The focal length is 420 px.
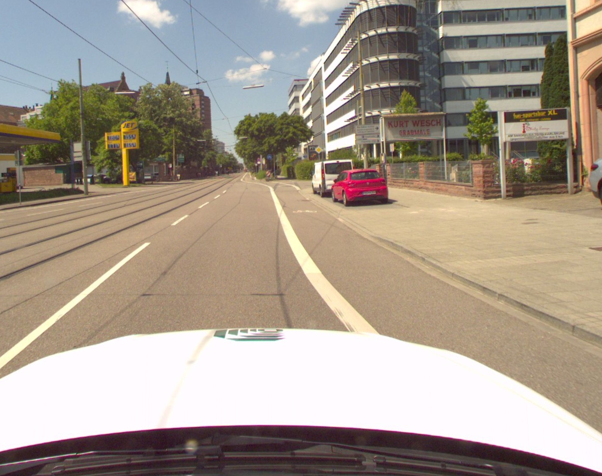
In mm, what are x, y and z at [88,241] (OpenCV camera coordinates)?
(-5017, 119, 9473)

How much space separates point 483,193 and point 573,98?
4343mm

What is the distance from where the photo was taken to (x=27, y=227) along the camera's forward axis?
12.4 meters

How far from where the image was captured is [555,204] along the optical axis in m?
13.1

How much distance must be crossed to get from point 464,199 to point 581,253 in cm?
918

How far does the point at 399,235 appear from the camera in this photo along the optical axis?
31.4 ft

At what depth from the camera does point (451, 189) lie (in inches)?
702

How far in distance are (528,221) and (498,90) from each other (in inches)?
2050

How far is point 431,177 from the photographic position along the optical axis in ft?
66.5

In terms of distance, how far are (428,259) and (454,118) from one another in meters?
53.6

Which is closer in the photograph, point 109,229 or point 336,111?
point 109,229

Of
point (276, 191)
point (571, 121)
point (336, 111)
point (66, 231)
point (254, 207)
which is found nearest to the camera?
point (66, 231)

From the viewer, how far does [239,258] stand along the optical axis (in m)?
7.43

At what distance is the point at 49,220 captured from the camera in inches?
566

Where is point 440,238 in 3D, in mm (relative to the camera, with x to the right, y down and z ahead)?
(2640, -44, 8831)

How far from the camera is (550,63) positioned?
50.6ft

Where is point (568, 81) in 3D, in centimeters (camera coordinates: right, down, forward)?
(900, -534, 1521)

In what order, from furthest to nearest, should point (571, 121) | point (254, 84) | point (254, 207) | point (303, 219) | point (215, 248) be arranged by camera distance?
point (254, 84) → point (254, 207) → point (571, 121) → point (303, 219) → point (215, 248)

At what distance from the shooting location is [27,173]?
6255 cm

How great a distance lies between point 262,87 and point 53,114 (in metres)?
53.7

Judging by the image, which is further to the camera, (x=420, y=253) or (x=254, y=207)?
(x=254, y=207)

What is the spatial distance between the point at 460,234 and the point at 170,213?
412 inches

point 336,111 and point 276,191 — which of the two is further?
point 336,111
